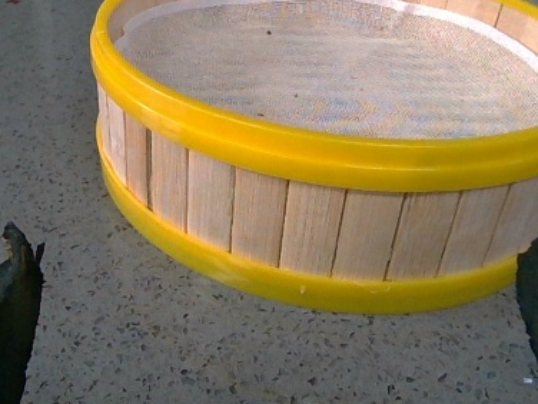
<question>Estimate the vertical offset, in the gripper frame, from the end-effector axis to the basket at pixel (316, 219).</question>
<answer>Down: 39 mm</answer>
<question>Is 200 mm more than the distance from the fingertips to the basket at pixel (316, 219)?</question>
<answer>Yes</answer>
